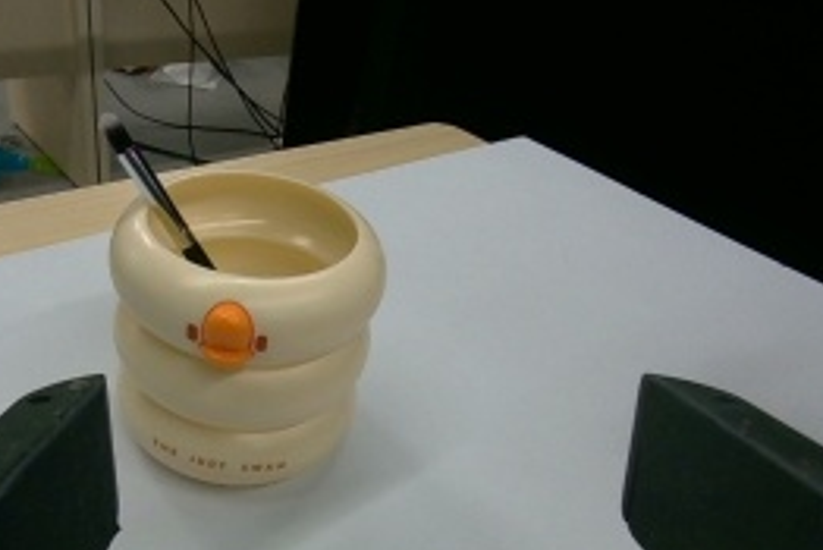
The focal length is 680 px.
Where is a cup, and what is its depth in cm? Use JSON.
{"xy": [246, 334], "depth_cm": 21.7}
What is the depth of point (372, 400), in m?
0.33
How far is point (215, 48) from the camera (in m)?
1.69
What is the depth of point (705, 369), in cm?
39.2
